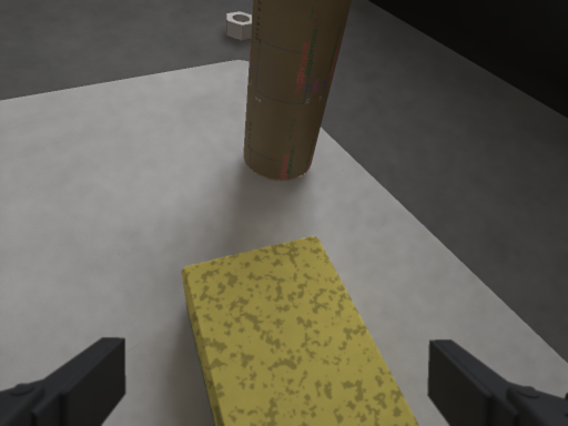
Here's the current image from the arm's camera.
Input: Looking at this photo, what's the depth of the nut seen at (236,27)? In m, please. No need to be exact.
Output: 0.41 meters
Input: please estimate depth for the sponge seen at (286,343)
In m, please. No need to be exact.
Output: 0.16 meters
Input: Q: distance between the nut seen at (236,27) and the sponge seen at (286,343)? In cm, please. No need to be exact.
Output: 37 centimeters
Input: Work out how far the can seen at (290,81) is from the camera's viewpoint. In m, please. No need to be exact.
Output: 0.21 meters
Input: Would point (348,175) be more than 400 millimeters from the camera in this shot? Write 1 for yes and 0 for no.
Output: 0
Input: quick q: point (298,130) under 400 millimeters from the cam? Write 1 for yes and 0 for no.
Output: 1
